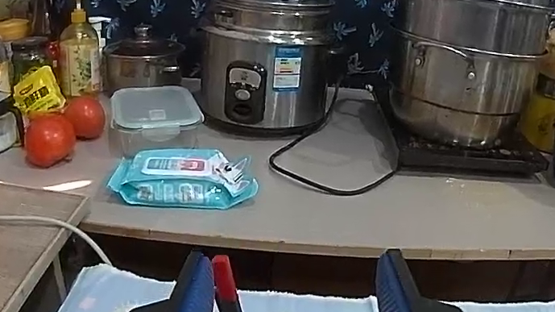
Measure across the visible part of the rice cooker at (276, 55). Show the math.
Actual size ~ 23.2 cm
Endpoints: (202, 46), (330, 63)
Size in pixels = sqrt((330 - 202)**2 + (63 - 46)**2) = 129 px
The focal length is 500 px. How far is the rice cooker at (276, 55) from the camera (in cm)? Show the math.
Depth = focal length * actual size / size in pixels = 500 * 23.2 / 129 = 89.9 cm
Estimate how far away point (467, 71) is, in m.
0.746
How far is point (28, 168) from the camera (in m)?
0.699
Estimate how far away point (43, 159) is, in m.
0.698
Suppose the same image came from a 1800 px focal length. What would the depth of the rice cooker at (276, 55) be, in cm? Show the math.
Depth = focal length * actual size / size in pixels = 1800 * 23.2 / 129 = 323.7 cm
